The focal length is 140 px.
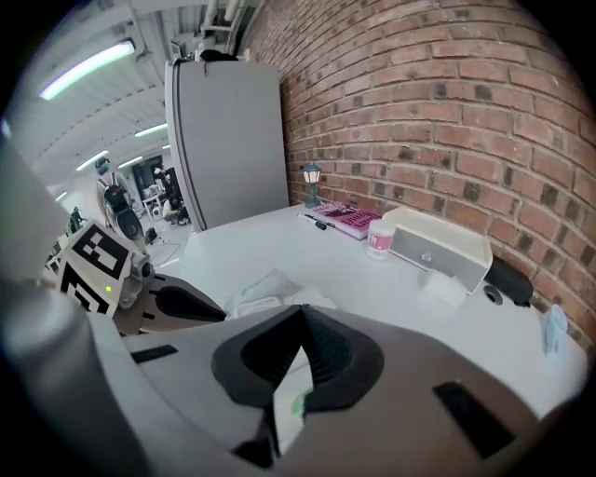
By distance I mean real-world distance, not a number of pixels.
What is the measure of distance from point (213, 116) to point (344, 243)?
739 mm

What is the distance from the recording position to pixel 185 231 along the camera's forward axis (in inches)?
88.52

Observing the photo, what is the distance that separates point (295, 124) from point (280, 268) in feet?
2.460

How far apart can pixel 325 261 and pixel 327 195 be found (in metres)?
0.419

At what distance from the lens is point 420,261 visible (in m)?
0.238

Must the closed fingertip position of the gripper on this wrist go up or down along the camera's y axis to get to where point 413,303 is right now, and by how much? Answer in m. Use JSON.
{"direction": "down", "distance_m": 0.056}

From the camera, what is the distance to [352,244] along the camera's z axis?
13.55 inches

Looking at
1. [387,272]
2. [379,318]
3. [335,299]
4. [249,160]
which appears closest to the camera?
[379,318]

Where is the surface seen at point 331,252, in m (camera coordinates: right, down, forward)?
(0.070, 0.038, 0.321)

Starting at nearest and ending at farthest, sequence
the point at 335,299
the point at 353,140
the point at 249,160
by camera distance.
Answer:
the point at 335,299, the point at 353,140, the point at 249,160

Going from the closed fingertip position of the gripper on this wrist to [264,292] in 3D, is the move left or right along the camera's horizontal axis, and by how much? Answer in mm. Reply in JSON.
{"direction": "left", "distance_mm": 45}

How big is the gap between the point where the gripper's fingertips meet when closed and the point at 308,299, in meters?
0.095

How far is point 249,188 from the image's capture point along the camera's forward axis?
67.8 centimetres

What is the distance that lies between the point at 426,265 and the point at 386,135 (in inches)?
14.32

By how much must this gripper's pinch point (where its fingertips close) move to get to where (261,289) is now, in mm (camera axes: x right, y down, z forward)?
(-51, 22, 84)

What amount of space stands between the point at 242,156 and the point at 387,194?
64.0 centimetres

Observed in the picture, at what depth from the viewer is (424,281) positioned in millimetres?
212

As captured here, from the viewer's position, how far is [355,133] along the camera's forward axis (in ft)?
1.318

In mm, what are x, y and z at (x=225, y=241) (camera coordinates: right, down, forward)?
(-234, 15, 402)

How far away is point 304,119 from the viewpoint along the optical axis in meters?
0.565

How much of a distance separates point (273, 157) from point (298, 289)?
2.295 ft

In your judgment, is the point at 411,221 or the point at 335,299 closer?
the point at 335,299

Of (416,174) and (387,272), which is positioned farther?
(416,174)

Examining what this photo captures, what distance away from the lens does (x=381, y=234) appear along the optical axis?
25.4 cm

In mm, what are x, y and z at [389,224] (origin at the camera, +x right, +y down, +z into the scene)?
(183, -27, 266)

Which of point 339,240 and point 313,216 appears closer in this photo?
point 339,240

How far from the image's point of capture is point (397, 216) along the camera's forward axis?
11.71 inches
